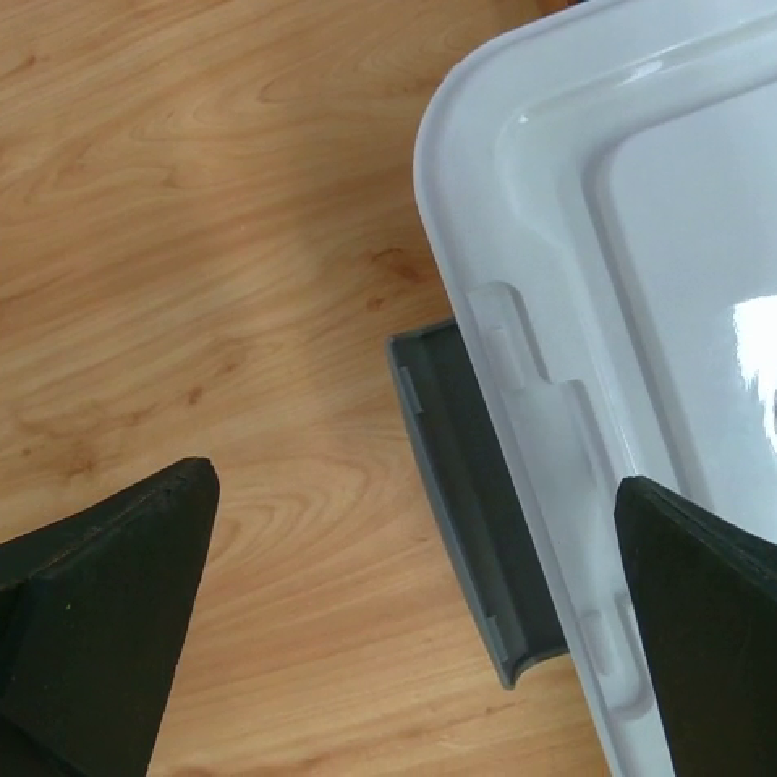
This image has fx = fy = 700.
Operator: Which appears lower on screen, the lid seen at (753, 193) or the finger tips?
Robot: the finger tips
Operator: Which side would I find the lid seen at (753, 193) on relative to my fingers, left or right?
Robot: right
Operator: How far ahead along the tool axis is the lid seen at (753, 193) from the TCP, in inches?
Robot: 2.1
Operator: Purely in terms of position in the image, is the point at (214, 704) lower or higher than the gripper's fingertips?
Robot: lower
